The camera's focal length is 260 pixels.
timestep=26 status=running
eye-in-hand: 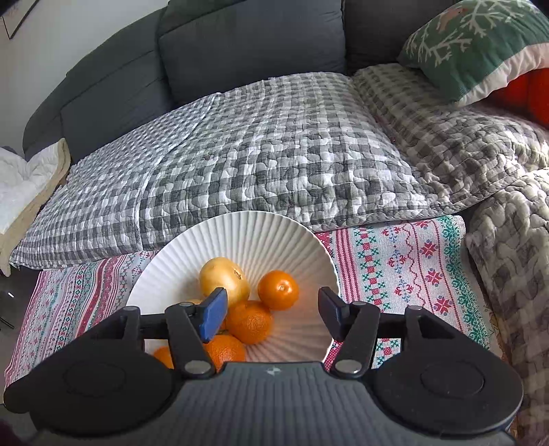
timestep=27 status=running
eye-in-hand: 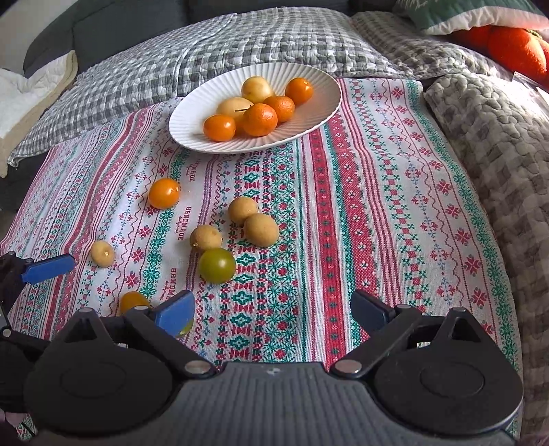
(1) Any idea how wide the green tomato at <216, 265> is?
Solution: 3.0 cm.
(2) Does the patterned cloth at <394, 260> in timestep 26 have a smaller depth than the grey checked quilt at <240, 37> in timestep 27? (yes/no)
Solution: Yes.
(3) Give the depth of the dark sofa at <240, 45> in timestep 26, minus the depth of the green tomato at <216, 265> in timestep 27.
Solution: 35.3 cm.
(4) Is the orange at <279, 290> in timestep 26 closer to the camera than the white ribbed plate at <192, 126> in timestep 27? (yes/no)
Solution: Yes.
